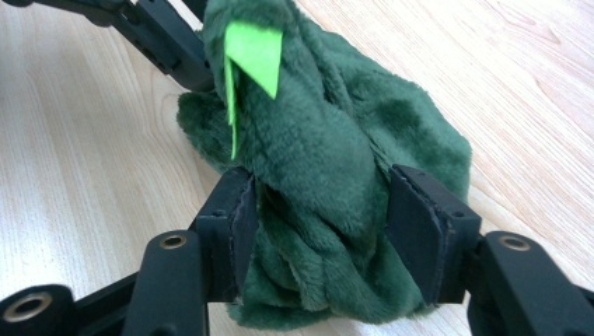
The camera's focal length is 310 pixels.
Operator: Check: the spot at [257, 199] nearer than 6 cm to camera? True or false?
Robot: false
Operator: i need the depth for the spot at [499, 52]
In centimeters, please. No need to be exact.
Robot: I'd say 23 cm.
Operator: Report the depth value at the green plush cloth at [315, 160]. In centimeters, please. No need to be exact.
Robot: I'd estimate 10 cm.
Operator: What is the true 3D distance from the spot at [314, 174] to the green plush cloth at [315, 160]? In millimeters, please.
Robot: They're about 6 mm apart.
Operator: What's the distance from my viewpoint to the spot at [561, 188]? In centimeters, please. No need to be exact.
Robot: Looks like 18 cm.
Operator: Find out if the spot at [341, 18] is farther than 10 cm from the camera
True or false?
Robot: true
